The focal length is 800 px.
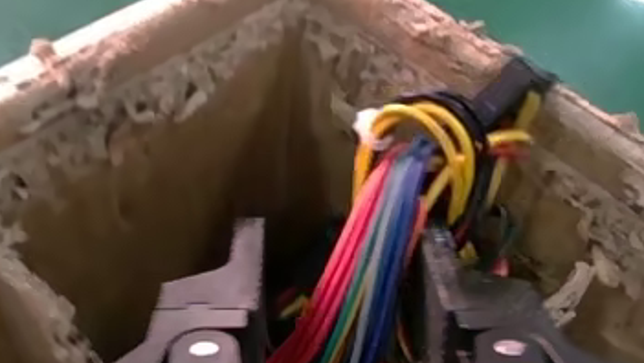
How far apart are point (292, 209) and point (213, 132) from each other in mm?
46

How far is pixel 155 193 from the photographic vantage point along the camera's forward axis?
0.198 meters

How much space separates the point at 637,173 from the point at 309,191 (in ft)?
0.312

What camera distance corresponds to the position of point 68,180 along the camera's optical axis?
0.174 m

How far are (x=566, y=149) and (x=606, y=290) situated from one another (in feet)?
0.107

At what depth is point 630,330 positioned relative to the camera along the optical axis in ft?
0.584

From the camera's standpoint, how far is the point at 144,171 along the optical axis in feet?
0.625

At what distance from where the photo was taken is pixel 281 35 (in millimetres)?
205

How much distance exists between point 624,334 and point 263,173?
0.344 ft

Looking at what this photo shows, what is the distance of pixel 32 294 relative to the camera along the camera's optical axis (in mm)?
150

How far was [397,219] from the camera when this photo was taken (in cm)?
15.1

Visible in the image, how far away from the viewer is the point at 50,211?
17.4 cm

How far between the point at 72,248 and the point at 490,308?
4.09 inches

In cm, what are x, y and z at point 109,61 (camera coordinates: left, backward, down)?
(4.6, -17.3, -2.6)

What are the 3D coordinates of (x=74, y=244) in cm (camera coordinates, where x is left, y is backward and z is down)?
(5.8, -18.5, 1.5)

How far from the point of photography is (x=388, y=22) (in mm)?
196

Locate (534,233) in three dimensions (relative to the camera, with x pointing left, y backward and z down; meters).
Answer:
(-0.049, -0.186, 0.012)
